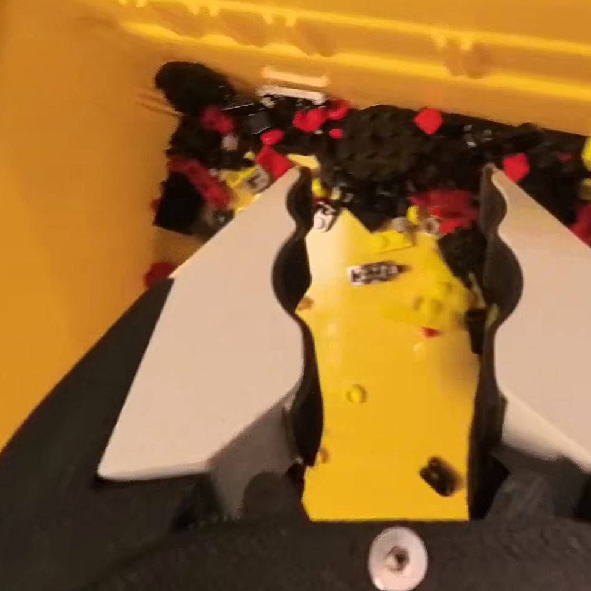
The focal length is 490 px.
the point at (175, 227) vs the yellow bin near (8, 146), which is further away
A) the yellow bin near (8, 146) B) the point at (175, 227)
B) the point at (175, 227)
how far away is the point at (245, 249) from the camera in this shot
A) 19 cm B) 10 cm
B) 10 cm
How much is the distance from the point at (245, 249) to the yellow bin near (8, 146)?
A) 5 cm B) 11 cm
B) 11 cm
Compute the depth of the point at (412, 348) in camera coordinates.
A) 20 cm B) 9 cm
A) 20 cm
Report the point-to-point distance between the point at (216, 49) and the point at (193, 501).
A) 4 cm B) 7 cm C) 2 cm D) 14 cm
D) 14 cm
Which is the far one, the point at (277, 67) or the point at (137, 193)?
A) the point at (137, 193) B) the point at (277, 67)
A) the point at (137, 193)
